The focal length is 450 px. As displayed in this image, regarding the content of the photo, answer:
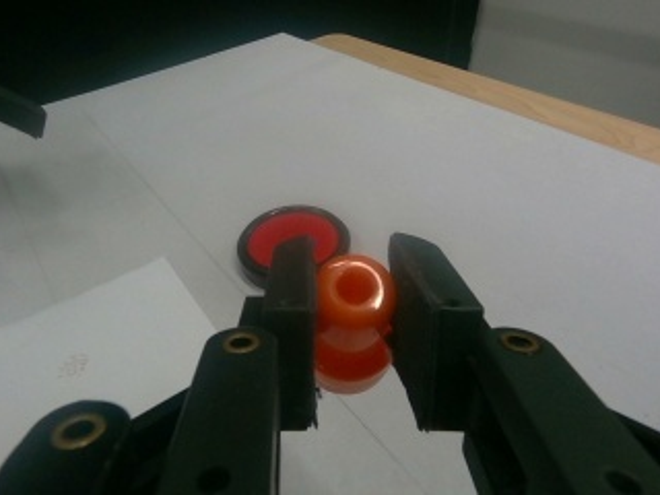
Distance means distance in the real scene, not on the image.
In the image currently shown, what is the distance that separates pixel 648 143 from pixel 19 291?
49.9 centimetres

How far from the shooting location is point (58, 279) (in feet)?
0.912

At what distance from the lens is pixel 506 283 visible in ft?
0.842

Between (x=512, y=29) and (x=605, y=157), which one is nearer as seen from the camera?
(x=605, y=157)

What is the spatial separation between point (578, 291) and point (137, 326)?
244 mm

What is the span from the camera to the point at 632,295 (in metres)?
0.246

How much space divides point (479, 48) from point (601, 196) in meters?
1.598

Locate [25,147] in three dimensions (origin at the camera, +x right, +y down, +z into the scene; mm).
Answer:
(-289, -95, 411)

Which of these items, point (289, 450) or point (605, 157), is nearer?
point (289, 450)

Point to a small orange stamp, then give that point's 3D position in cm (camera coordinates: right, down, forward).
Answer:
(355, 302), at (0.5, 1.1, 9.5)

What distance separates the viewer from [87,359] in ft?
0.756

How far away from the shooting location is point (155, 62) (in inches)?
24.46

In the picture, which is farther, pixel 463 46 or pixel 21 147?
pixel 463 46

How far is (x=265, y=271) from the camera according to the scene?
256 millimetres

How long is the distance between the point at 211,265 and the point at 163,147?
173mm

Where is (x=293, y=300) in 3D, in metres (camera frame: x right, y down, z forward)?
(-0.006, 0.009, 0.077)

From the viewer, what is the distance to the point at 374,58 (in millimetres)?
580

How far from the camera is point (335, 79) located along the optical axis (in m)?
0.491
